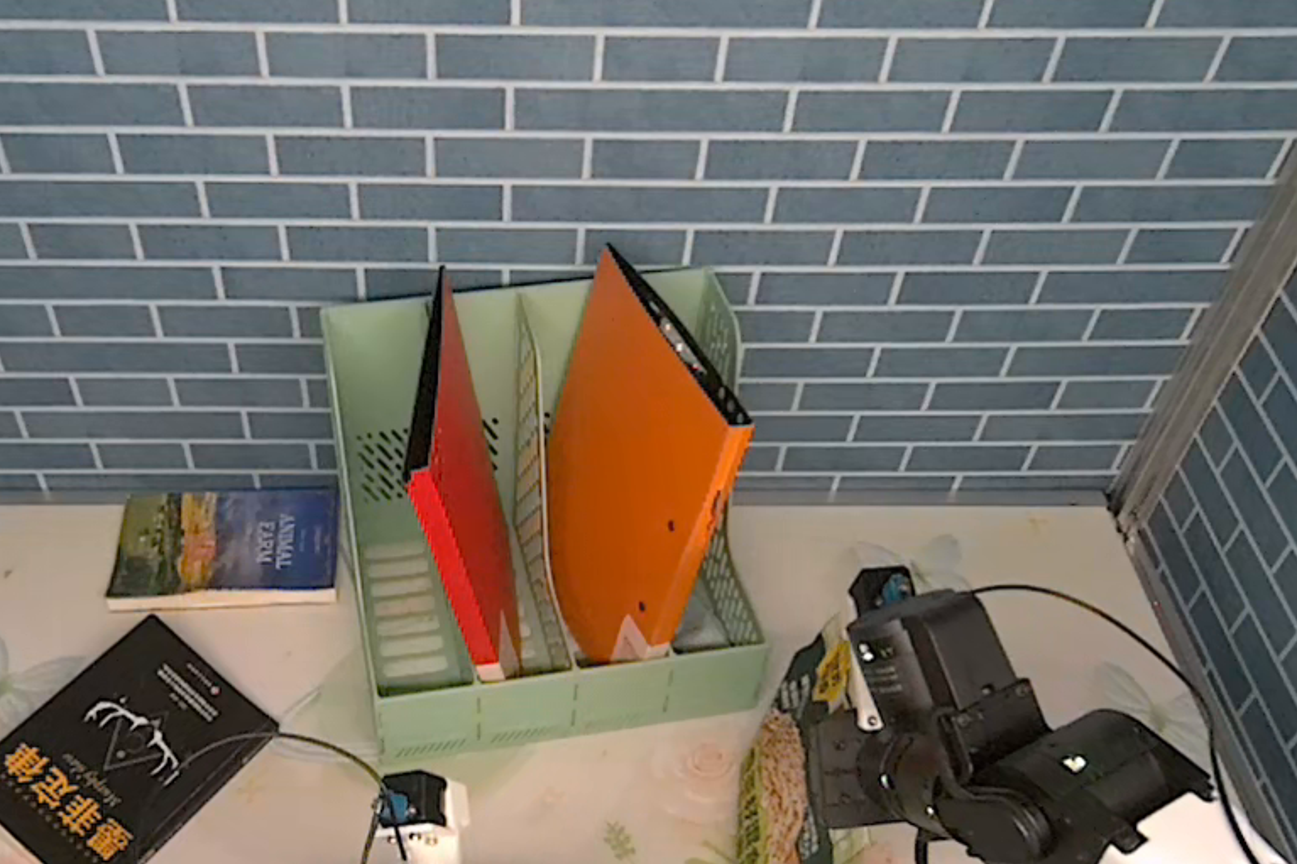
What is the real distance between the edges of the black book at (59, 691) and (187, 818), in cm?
14.8
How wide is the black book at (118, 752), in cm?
20.6
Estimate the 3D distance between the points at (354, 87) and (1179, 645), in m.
0.910
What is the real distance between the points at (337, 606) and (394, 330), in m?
0.264
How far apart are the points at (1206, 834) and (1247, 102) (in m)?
0.714
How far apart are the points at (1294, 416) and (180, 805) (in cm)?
96.7
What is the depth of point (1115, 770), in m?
0.546
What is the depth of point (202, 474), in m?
1.249
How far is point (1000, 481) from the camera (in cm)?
126.2
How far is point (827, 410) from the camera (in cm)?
118.5
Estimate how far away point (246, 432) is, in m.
1.210
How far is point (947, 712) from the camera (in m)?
0.600
